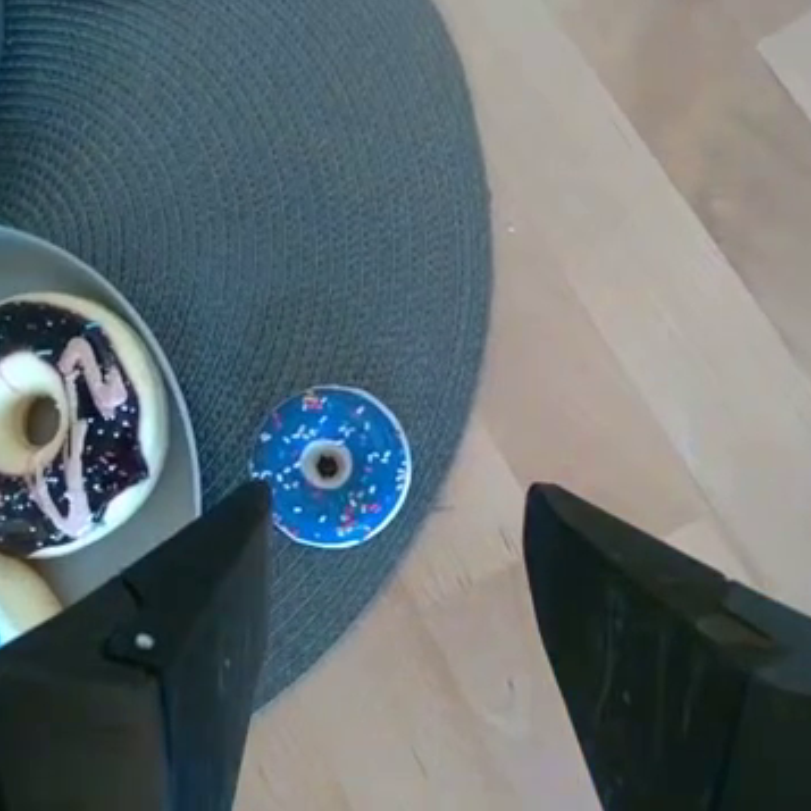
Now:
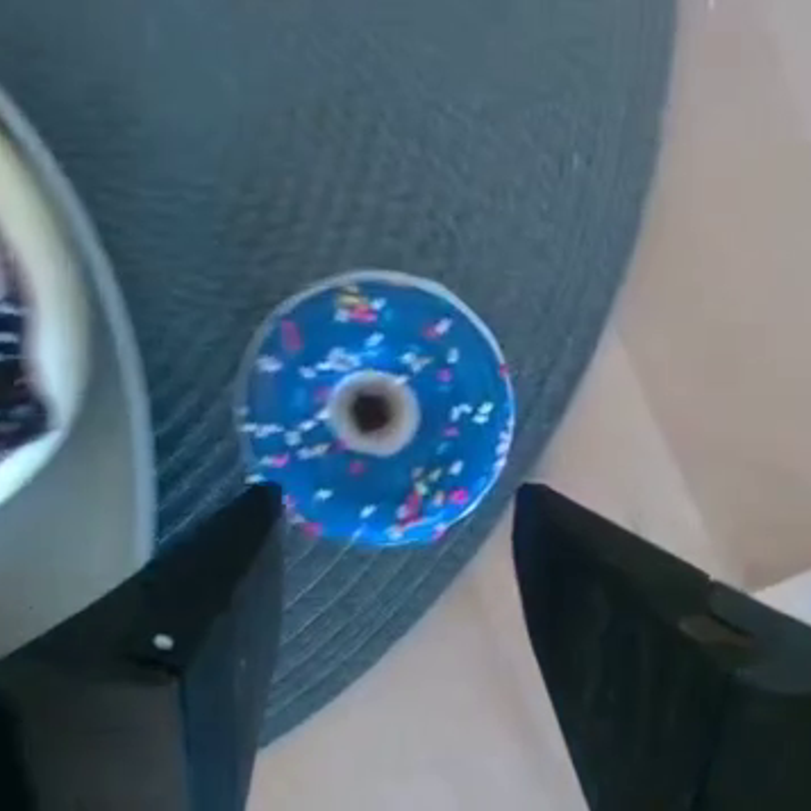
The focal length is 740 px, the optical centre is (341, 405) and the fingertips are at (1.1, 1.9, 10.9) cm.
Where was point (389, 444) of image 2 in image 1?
[336, 482]
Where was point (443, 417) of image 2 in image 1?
[363, 460]
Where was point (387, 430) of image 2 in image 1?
[336, 476]
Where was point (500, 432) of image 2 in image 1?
[399, 468]
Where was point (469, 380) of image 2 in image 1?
[377, 438]
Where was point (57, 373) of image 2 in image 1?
[152, 444]
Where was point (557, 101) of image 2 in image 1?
[430, 287]
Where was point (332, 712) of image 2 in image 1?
[312, 675]
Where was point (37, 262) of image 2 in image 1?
[142, 385]
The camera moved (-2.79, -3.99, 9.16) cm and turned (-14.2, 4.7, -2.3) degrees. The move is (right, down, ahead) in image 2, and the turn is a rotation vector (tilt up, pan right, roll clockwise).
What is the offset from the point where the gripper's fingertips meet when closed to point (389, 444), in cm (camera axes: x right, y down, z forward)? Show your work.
Same point in image 1: (336, 482)
Lens distortion: small
With the camera's turn undone = (336, 482) rotated by (14.2, -4.7, 2.3) degrees = (275, 296)
Disparity in y = 296 - 444 = -148 px
Pixels from centre = 296 - 405 = -109 px
Depth = (focal length · move down - pixels from centre · move ahead) / disparity = (740 · (-3.99) - (-109) · 9.16) / (-148) = (-2952.6 - (-998.44)) / (-148) = -1954.16 / (-148) = 13.2 cm
Right of the camera = (x - centre x) · depth / focal length = (389 - 341) · 13.2 / 740 = 0.9 cm
Down from the camera = (y - centre y) · depth / focal length = (444 - 405) · 13.2 / 740 = 0.7 cm
From the fingertips = (right, down, depth) - fingertips = (0.9, 0.7, 13.2) - (1.1, 1.9, 10.9) = (-0.2, -1.2, 2.3) cm
Between the fingers? no
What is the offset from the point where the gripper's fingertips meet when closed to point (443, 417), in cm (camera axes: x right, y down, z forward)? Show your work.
Same point in image 1: (363, 460)
Lens distortion: small
With the camera's turn undone = (363, 460) rotated by (14.2, -4.7, 2.3) degrees = (303, 275)
Disparity in y = 275 - 417 = -142 px
Pixels from centre = 275 - 405 = -130 px
Depth = (focal length · move down - pixels from centre · move ahead) / disparity = (740 · (-3.99) - (-130) · 9.16) / (-142) = (-2952.6 - (-1190.8)) / (-142) = -1761.8 / (-142) = 12.4 cm
Right of the camera = (x - centre x) · depth / focal length = (443 - 341) · 12.4 / 740 = 1.7 cm
Down from the camera = (y - centre y) · depth / focal length = (417 - 405) · 12.4 / 740 = 0.2 cm
From the fingertips = (right, down, depth) - fingertips = (1.7, 0.2, 12.4) - (1.1, 1.9, 10.9) = (0.6, -1.7, 1.5) cm
Between the fingers? no
